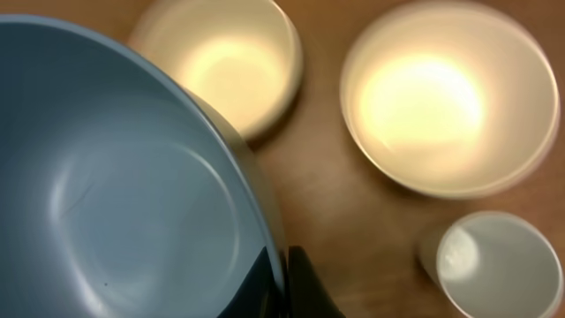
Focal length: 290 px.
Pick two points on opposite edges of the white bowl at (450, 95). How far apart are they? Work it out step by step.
True span ≈ 18.4 cm
Edge pixels: (341, 99), (558, 99)
Span in pixels = 558 - 341 = 217 px
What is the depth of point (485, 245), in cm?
26.3
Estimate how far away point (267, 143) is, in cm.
31.8
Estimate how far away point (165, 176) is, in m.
0.128
